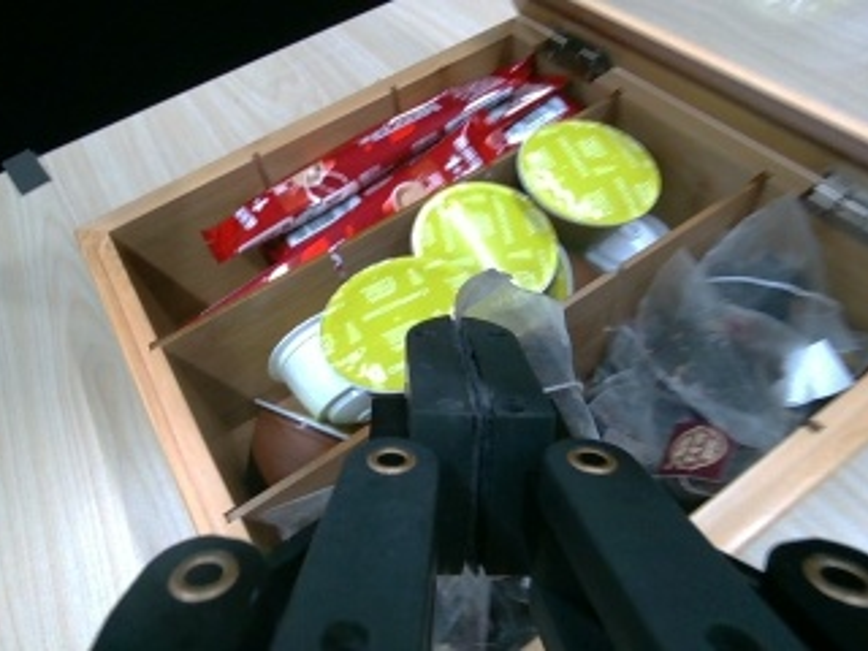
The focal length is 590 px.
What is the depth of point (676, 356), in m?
0.180
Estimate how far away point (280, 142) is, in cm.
25.5
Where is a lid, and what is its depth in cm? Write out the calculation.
Location: (481, 226)
Opposite edges: (423, 209), (558, 250)
Span in pixels = √((558 - 423)² + (250 - 209)²) = 141 px
Physical span ≈ 5.1 cm
Depth = focal length × physical span / span in pixels = 590 × 5.1 / 141 = 21.3 cm
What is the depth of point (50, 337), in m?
0.308
